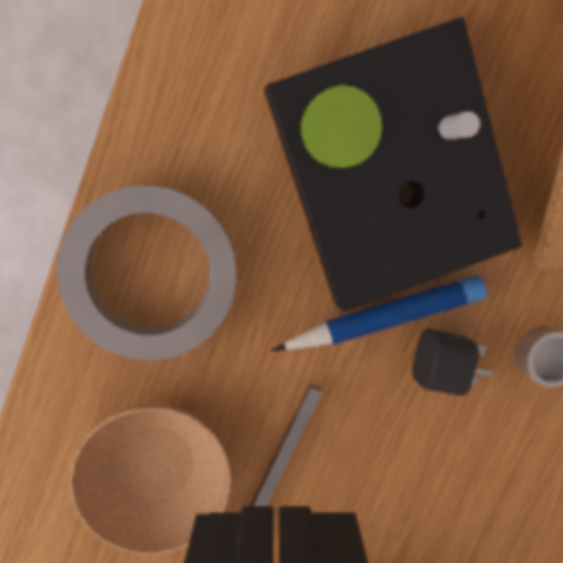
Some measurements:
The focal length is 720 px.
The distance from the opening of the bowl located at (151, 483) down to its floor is 33 mm.
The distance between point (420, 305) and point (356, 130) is 124 mm.
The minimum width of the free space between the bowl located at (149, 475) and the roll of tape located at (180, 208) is 29 mm.
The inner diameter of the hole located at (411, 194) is 17 mm.
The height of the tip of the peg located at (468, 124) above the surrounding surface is 31 mm.
